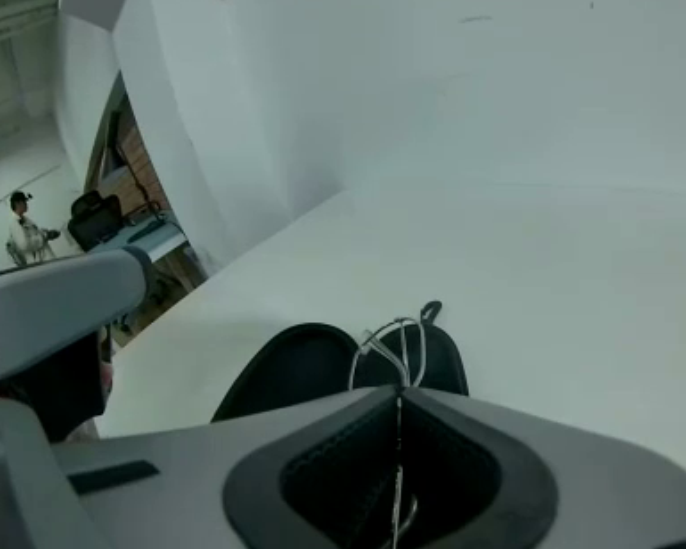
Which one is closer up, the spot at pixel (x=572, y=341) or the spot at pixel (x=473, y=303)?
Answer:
The spot at pixel (x=572, y=341)
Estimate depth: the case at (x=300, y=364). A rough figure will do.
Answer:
19cm
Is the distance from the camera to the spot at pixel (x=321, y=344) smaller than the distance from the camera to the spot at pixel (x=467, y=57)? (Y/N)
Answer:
Y
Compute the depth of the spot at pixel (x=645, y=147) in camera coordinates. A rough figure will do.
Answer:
21cm
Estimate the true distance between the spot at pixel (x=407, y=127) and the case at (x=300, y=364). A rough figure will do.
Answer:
45cm
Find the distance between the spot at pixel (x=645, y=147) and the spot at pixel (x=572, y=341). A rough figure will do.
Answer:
37cm
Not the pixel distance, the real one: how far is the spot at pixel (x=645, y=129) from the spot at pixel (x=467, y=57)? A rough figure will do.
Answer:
30cm
